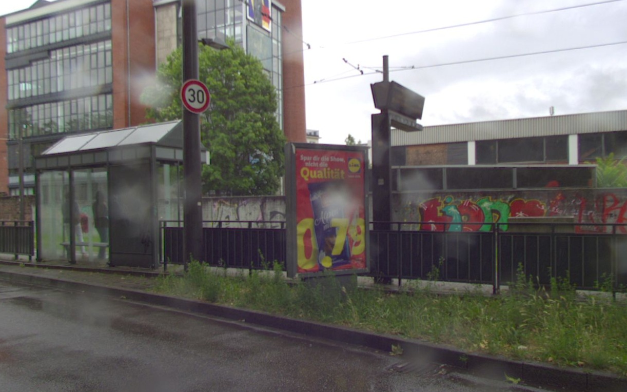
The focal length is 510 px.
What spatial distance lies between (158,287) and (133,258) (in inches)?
92.1

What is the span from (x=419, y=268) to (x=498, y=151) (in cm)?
2076

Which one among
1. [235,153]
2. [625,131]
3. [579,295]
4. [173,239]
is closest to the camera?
[579,295]

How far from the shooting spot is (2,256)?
48.0ft

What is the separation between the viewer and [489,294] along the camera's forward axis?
7137 mm

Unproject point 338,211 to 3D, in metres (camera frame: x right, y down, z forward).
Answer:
(0.37, 0.22, 7.47)

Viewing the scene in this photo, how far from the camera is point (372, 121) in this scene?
8145 millimetres

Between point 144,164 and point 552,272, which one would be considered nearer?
point 552,272

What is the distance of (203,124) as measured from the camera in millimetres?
31410

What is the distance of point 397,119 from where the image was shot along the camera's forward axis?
8433mm

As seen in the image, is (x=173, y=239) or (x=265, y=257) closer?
(x=265, y=257)

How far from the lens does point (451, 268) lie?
7397mm

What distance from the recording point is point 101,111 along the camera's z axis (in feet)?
148

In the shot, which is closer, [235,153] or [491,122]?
[491,122]

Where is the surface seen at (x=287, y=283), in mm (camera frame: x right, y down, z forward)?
(-361, 1159, 6892)

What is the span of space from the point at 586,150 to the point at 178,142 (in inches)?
688

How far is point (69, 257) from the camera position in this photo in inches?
500

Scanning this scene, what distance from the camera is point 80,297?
32.0 feet

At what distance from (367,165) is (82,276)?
6.88 meters

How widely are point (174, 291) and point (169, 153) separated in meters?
3.44

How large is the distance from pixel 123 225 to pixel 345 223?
566 cm

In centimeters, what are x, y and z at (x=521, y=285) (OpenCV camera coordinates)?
(284, 118, 702)

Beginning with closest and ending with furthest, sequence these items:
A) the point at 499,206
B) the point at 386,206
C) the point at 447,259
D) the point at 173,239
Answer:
the point at 447,259, the point at 386,206, the point at 173,239, the point at 499,206
